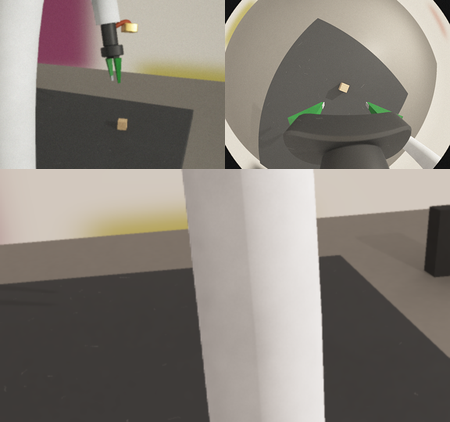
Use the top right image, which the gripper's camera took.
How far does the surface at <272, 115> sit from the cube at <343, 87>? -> 13.0 inches
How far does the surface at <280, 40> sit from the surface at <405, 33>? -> 117.3 inches
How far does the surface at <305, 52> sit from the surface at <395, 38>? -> 76.8 inches
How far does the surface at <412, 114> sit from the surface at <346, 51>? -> 106.0 inches
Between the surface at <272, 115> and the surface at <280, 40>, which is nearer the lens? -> the surface at <272, 115>
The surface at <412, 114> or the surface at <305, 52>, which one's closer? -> the surface at <305, 52>
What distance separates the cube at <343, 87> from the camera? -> 10.0 inches
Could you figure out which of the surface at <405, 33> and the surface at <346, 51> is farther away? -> the surface at <405, 33>
